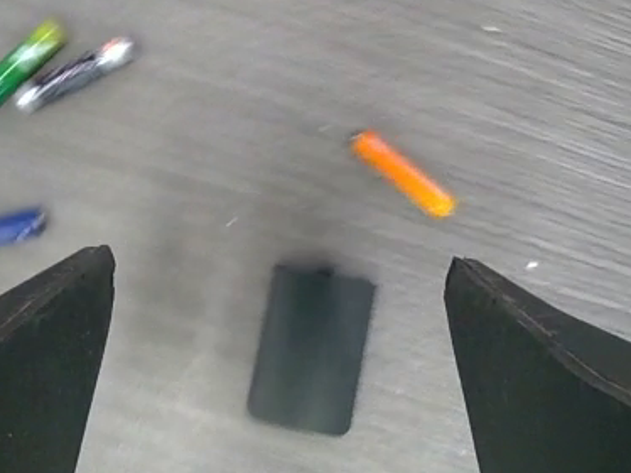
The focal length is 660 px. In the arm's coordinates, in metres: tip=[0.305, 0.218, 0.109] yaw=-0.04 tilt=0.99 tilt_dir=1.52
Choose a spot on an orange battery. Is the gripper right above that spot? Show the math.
Orange battery: at (372, 149)
Where the gripper would land: (275, 270)
Offset right in the image ≈ 0.033 m
Offset up in the image ≈ 0.043 m
Image right, in the arm's axes = (cos(yaw), sin(yaw)) = (cos(-0.04), sin(-0.04)) = (0.999, -0.040)
Image up, in the arm's axes = (-sin(yaw), cos(yaw)) = (0.040, 0.999)
Move = offset right * image right + offset up * image up = 0.033 * (0.999, -0.040) + 0.043 * (0.040, 0.999) = (0.035, 0.042) m
New position = tip + move = (0.305, 0.218) + (0.035, 0.042) = (0.340, 0.260) m
Length of the move = sqrt(0.035^2 + 0.042^2) = 0.055 m
Lined up (within 0.02 m)? 0.055 >= 0.02, so no
